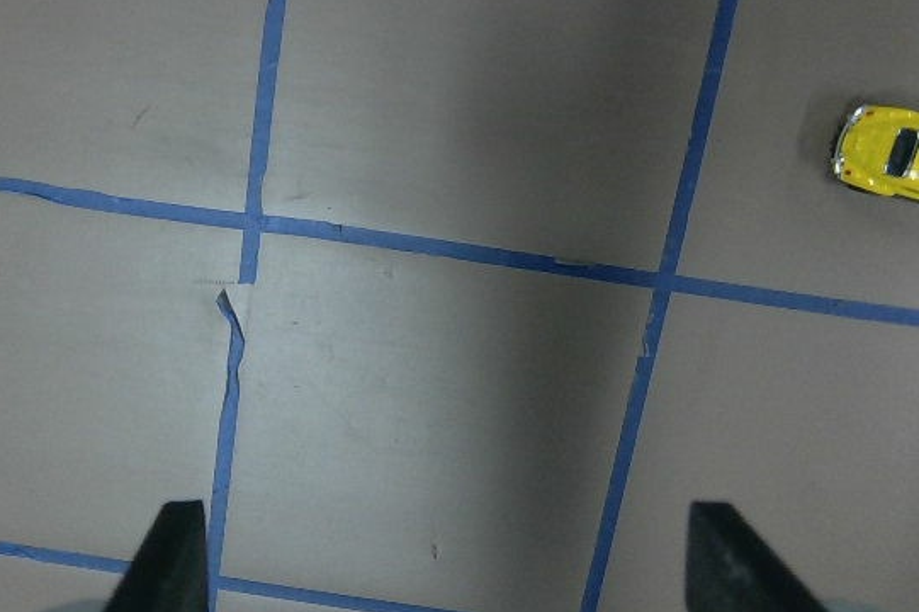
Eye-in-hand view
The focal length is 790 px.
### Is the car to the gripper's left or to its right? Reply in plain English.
The lateral correction needed for the car is to the right.

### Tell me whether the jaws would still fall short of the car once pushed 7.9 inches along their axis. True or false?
True

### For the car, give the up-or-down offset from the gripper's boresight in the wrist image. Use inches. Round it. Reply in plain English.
Seen from the wrist camera, the car sits off the gripper axis vertically, at 3 inches up.

